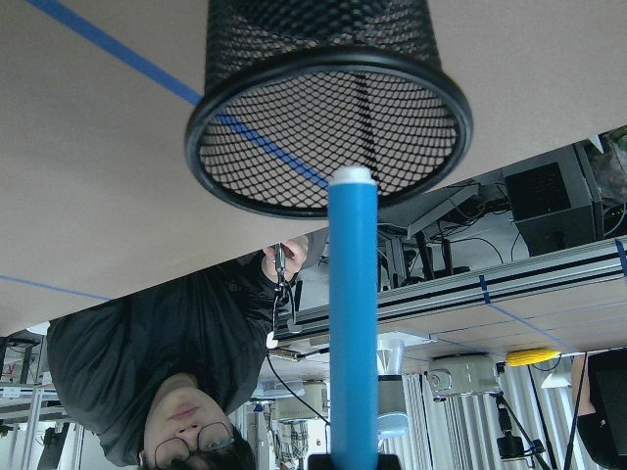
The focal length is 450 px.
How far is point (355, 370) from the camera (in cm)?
12.8
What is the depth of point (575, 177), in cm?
126.3
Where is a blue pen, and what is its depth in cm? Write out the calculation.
Position in the image: (353, 322)
Edges: (329, 318), (376, 318)
Span in the image = 376 - 329 = 47 px
Physical span: about 1.3 cm
Distance from the camera = focal length * physical span / span in the image = 450 * 1.3 / 47 = 12.4 cm
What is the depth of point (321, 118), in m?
0.193
